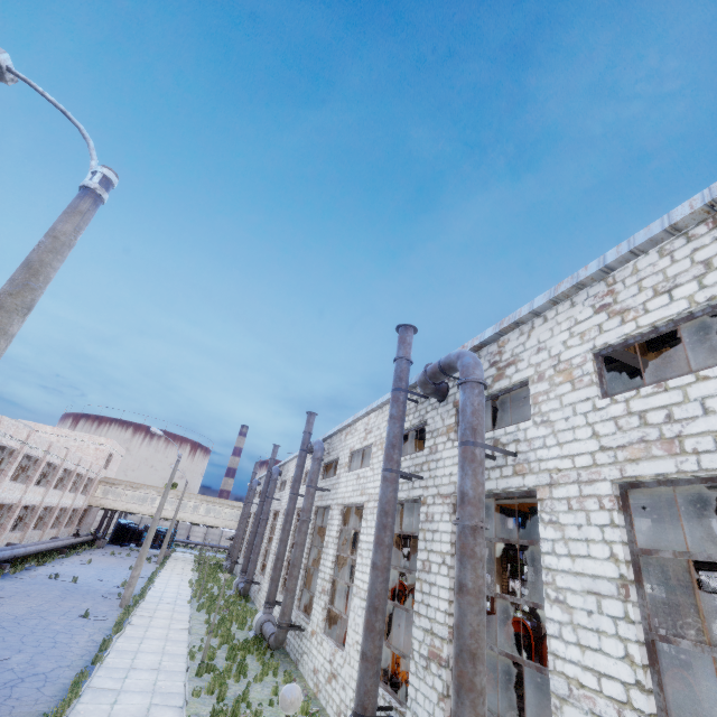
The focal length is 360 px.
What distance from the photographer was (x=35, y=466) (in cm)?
2892

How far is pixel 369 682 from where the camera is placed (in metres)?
8.95

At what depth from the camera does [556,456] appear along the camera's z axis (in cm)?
723

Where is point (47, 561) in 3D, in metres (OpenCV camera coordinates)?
(-25.62, 16.76, 29.55)

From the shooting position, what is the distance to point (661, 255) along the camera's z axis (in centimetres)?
649

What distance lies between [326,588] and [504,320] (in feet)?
45.9

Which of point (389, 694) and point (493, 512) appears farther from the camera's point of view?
point (493, 512)

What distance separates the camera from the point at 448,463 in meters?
10.5

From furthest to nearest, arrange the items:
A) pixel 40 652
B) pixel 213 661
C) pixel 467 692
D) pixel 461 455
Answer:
pixel 213 661 > pixel 40 652 > pixel 461 455 > pixel 467 692

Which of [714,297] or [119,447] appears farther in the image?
[119,447]

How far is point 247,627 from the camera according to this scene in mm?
21203

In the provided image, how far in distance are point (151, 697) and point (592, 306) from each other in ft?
56.3

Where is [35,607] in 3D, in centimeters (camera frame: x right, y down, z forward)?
(-1645, 1269, 1825)

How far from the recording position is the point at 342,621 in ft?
63.8

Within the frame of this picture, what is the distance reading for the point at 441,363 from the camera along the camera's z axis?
1009 centimetres

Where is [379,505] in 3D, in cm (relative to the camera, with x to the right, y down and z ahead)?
(63, 450, 1095)

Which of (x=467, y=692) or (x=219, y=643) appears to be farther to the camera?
(x=219, y=643)

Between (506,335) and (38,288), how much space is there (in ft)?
31.4

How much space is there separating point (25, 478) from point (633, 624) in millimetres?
38707

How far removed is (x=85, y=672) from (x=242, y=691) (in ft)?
17.1

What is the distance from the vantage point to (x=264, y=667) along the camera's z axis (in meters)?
14.9

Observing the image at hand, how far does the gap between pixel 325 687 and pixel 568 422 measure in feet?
44.5

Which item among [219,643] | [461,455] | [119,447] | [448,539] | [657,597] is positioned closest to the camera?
[461,455]
